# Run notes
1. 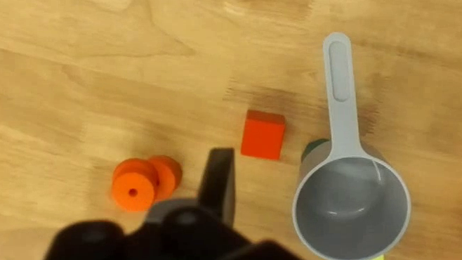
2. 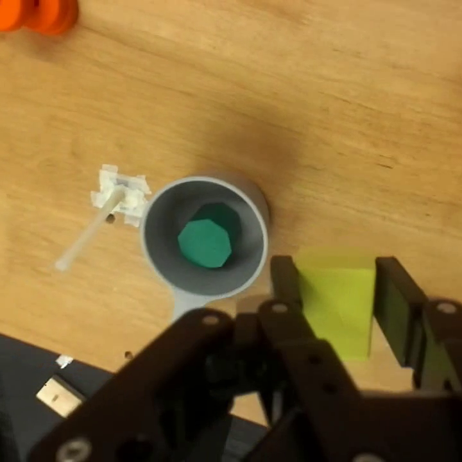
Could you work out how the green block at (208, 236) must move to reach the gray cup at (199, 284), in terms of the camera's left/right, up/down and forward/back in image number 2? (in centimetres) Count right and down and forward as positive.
[-0.7, 3.4, 0.5]

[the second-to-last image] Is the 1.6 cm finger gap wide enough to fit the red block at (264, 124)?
Nope

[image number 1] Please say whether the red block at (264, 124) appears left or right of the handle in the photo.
left

